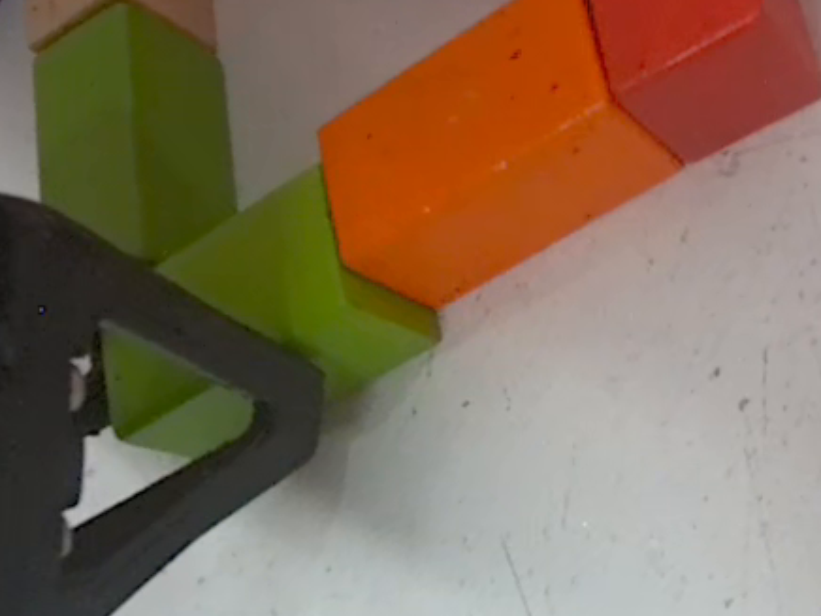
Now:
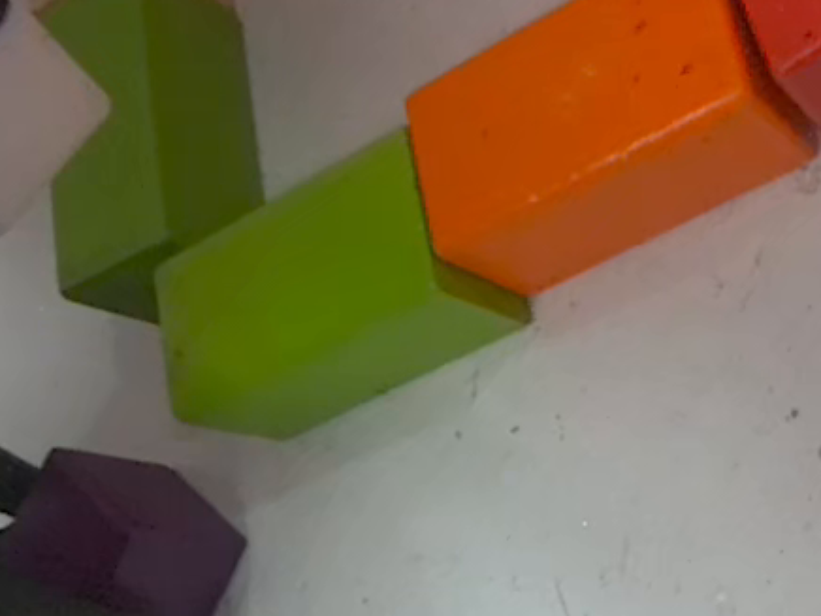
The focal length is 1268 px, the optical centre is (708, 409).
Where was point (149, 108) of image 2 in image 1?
[131, 137]
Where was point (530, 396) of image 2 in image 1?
[479, 373]
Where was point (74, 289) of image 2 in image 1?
hidden
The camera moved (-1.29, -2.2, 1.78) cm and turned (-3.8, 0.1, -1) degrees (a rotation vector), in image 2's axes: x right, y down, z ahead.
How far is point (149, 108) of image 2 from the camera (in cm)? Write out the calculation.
Match in image 1: (131, 137)
Lens distortion: small, but non-square pixels can throw off triangulation
Depth ≈ 25.2 cm
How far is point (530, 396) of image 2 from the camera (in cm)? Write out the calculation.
Match in image 1: (479, 373)
Lens distortion: small
Corrected for the turn = (479, 373) rotated by (3.8, -0.1, 1) degrees = (477, 284)
Parallax in y = 284 − 396 = -112 px
Pixels from centre = 284 − 409 = -125 px
Depth = (focal length × move down − pixels from centre × move ahead) / parallax = (1268 × (-2.2) − (-125) × 1.78) / (-112) = (-2789.6 − (-222.5)) / (-112) = -2567.1 / (-112) = 22.9 cm
